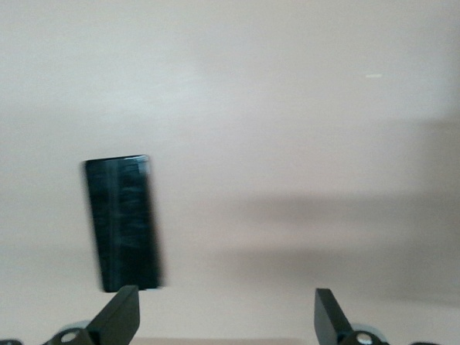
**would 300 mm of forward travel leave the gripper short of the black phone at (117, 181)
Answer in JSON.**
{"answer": false}

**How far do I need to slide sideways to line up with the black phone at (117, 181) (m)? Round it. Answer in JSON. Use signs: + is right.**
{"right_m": -0.14}

